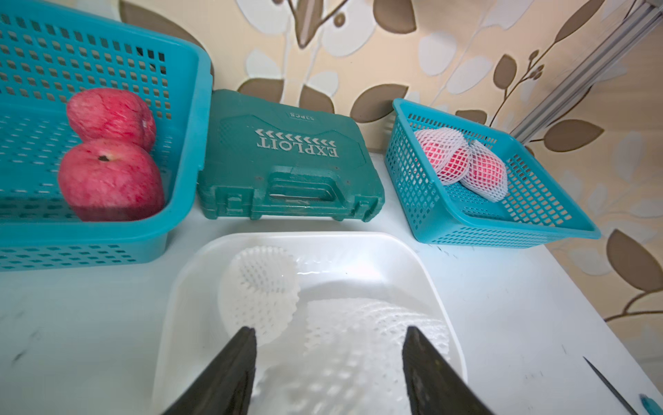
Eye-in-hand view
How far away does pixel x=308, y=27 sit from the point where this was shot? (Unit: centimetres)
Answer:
32.7cm
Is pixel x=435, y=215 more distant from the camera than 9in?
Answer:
yes
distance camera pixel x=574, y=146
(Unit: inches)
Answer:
20.6in
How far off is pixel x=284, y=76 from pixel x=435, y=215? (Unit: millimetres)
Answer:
303mm
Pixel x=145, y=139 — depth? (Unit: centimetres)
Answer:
26.9cm
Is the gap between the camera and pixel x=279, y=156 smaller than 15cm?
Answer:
no
